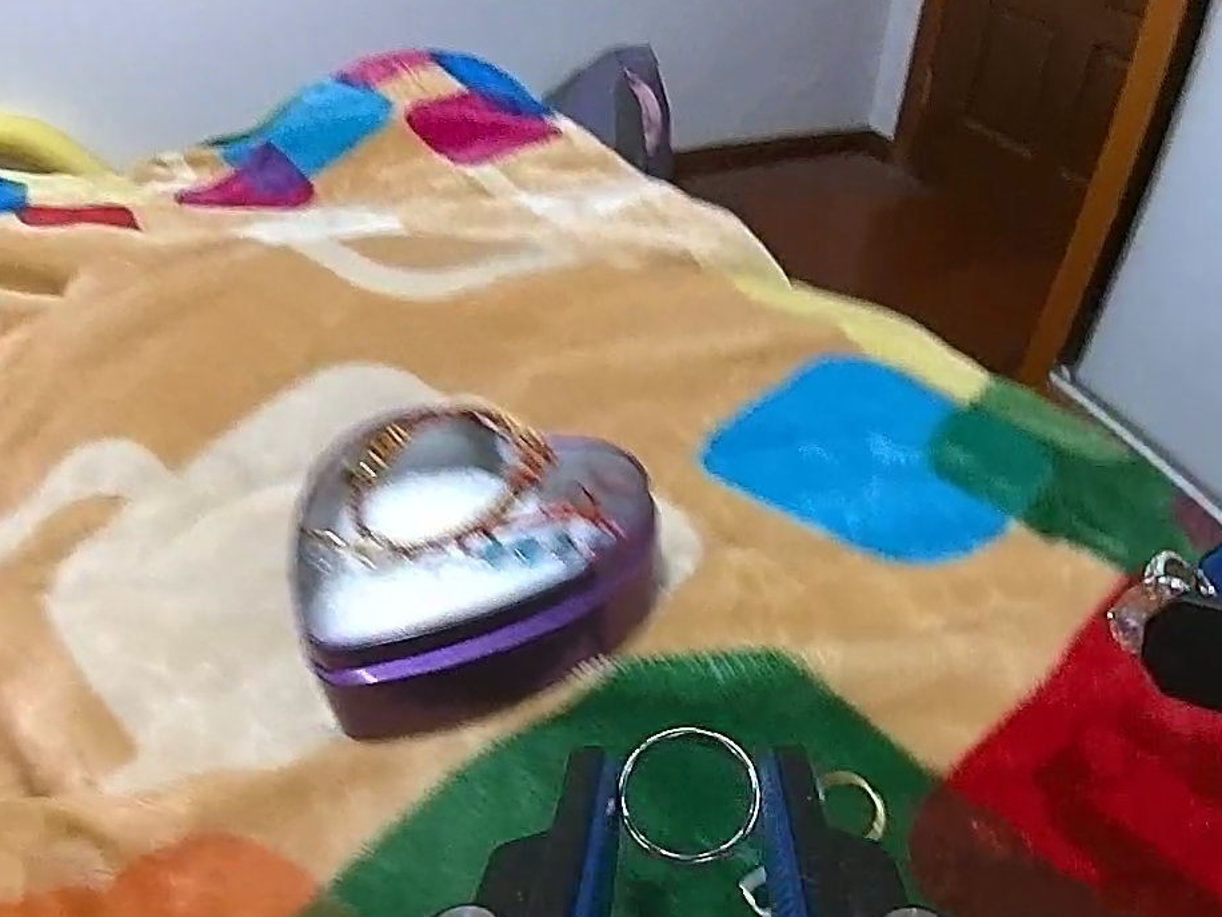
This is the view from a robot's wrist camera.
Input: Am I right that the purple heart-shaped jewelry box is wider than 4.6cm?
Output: yes
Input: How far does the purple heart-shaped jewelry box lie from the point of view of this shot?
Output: around 20.8cm
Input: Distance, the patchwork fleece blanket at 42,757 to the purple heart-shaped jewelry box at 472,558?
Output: around 14.2cm
